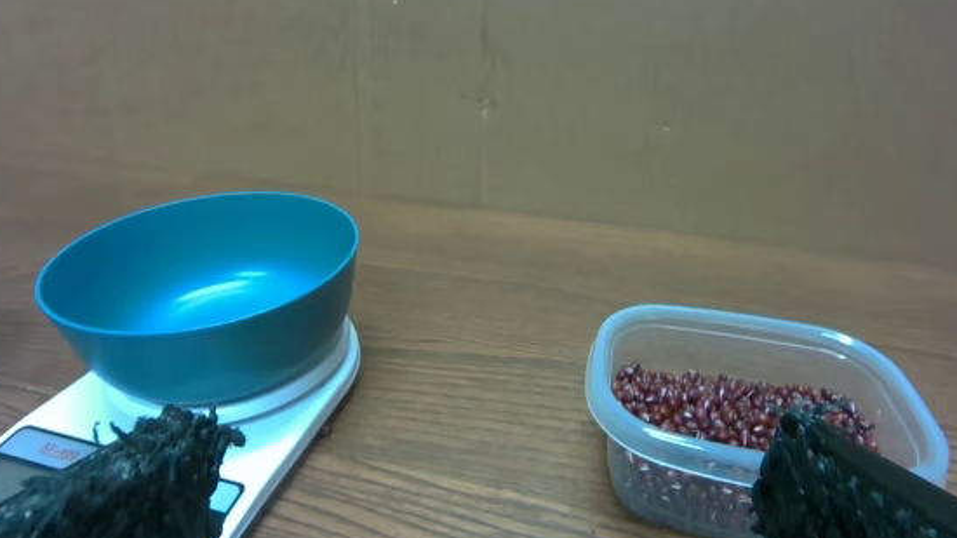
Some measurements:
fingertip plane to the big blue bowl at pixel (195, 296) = 260 millimetres.
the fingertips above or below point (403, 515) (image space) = Above.
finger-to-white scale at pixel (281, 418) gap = 261 millimetres.
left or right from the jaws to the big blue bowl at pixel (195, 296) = Left.
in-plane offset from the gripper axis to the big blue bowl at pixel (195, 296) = Left: 210 millimetres, then down: 128 millimetres.
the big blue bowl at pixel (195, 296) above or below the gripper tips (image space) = Above.
